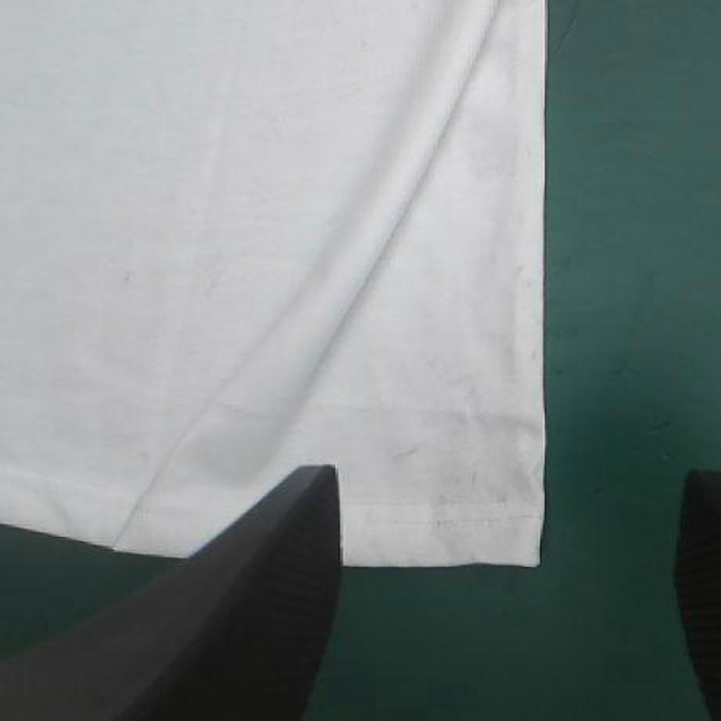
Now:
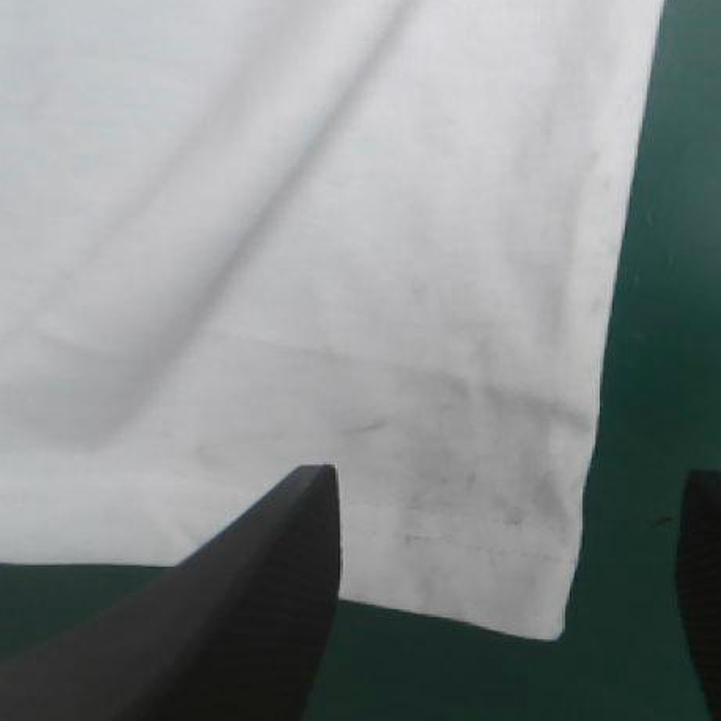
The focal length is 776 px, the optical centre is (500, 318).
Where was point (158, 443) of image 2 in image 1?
[280, 481]
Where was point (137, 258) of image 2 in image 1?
[268, 367]
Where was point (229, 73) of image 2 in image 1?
[319, 256]
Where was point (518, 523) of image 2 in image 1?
[507, 502]
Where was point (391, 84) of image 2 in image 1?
[406, 249]
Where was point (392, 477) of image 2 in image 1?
[425, 483]
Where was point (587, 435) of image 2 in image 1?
[540, 436]
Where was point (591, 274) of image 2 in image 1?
[527, 335]
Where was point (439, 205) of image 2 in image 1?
[438, 309]
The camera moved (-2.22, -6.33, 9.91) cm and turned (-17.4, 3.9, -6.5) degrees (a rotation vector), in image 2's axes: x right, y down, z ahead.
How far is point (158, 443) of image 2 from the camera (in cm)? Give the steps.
Match in image 1: (280, 481)
Lens distortion: small
Without the rotation = (280, 481) rotated by (17.4, -3.9, 6.5) degrees = (221, 215)
Shift in y = 215 - 443 = -228 px
Pixels from centre = 215 - 318 = -103 px
Depth = (focal length * move down - pixels from centre * move ahead) / shift = (776 * (-6.33) - (-103) * 9.91) / (-228) = (-4912.08 - (-1020.73)) / (-228) = -3891.35 / (-228) = 17.1 cm
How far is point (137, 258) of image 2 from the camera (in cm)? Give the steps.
Match in image 1: (268, 367)
Lens distortion: small
Without the rotation = (268, 367) rotated by (17.4, -3.9, 6.5) degrees = (210, 94)
Shift in y = 94 - 258 = -164 px
Pixels from centre = 94 - 318 = -224 px
Depth = (focal length * move down - pixels from centre * move ahead) / shift = (776 * (-6.33) - (-224) * 9.91) / (-164) = (-4912.08 - (-2219.84)) / (-164) = -2692.24 / (-164) = 16.4 cm
